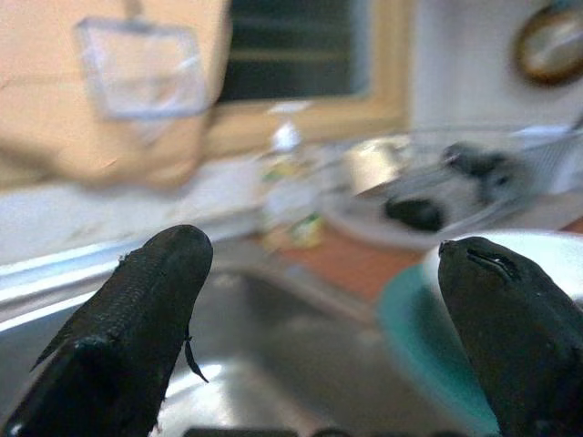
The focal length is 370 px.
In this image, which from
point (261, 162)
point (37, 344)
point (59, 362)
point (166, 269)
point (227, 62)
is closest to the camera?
point (59, 362)

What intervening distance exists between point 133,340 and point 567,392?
0.231ft

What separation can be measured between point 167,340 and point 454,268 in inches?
2.71

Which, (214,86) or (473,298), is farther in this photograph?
(214,86)

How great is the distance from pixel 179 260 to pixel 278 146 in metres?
0.391

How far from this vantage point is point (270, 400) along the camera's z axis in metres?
0.424

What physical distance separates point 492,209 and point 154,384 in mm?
542

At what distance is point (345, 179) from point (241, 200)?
169mm

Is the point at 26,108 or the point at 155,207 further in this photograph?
the point at 155,207

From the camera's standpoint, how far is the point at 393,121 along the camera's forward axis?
0.745 meters

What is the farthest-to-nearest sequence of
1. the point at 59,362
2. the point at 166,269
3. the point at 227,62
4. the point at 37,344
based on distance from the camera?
the point at 227,62 > the point at 37,344 > the point at 166,269 > the point at 59,362

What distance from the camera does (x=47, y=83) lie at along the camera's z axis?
39.1 cm

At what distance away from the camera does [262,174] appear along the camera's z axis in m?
0.457

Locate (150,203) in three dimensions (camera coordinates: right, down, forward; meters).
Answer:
(-0.192, -0.021, 0.489)

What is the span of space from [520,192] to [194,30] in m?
0.510

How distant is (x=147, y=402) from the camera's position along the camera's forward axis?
68 mm

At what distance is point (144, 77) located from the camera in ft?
1.371

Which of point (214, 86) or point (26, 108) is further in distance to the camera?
point (214, 86)

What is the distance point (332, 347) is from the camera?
34.3cm

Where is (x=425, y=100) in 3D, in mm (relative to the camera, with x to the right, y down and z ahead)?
(278, -253, 781)

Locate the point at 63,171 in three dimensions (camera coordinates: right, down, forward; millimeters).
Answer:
(-263, -54, 416)

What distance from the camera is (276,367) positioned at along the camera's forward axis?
1.421 feet

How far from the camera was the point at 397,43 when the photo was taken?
2.367 feet
